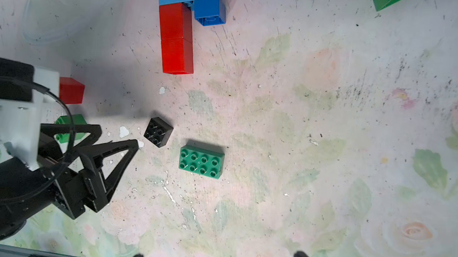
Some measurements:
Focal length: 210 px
For a 5.6 cm opening, is the black square brick at (158, 132) narrow enough?
A) No
B) Yes
Answer: B
What's the physical length of the green eight-stud brick at (201, 162)?
A) 6.4 cm
B) 3.4 cm
C) 11.8 cm
Answer: A
So how far away from us is the black square brick at (158, 132) in this picture?
A) 15.6 cm
B) 32.0 cm
Answer: B
How far from the camera would you say the green eight-stud brick at (201, 162) is?
A) 15.6 cm
B) 31.1 cm
C) 7.8 cm
Answer: B
Looking at this photo, what's the depth of the red square brick at (71, 90)?
A) 35.1 cm
B) 137.5 cm
C) 69.5 cm
D) 17.7 cm
Answer: A
